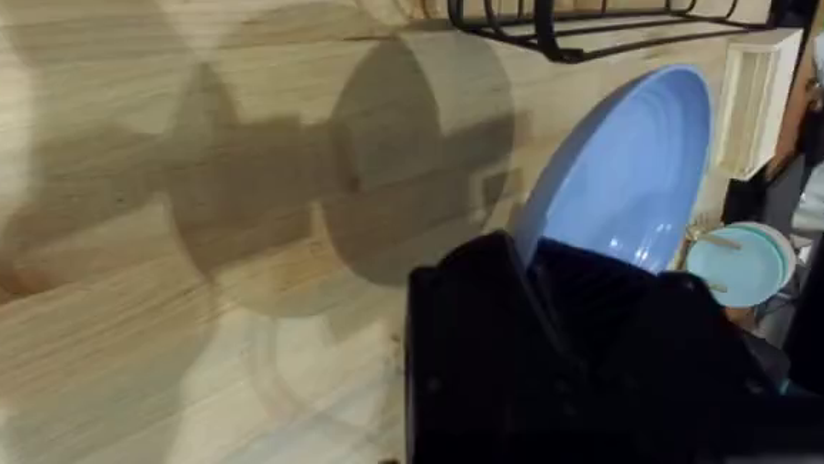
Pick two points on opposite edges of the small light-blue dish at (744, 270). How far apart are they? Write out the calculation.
True size ≈ 9.1 cm
Edge pixels: (717, 284), (768, 238)
Size in pixels = √((768 − 717)² + (284 − 238)²) = 69 px
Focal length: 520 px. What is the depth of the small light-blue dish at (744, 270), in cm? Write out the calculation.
Depth = focal length × true size / size in pixels = 520 × 9.1 / 69 = 68.6 cm
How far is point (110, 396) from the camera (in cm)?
25.4
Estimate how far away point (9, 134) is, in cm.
20.0
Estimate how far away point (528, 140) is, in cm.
43.3
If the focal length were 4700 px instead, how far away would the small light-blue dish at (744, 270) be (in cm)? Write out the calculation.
Depth = focal length × true size / size in pixels = 4700 × 9.1 / 69 = 619.9 cm
